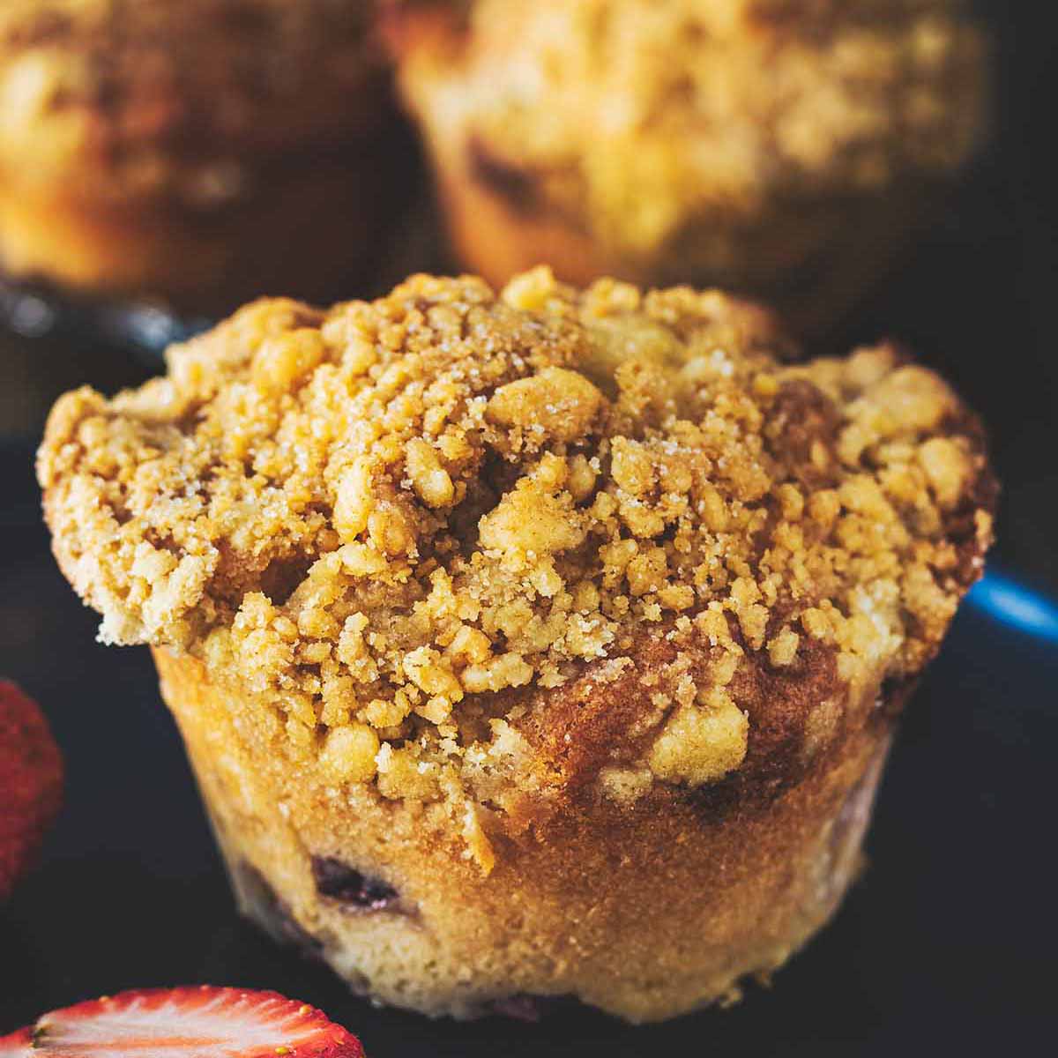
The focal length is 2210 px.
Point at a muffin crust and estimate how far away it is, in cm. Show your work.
Position in the image: (527, 543)
Opposite edges: (46, 513), (979, 565)
Apparent span = sqrt((979 - 46)^2 + (565 - 513)^2) = 934 px
Physical span: about 8.3 cm
Distance from the camera = focal length * physical span / apparent span = 2210 * 8.3 / 934 = 19.6 cm
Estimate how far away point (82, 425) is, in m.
0.21
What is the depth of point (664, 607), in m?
0.19
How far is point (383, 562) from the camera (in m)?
0.19
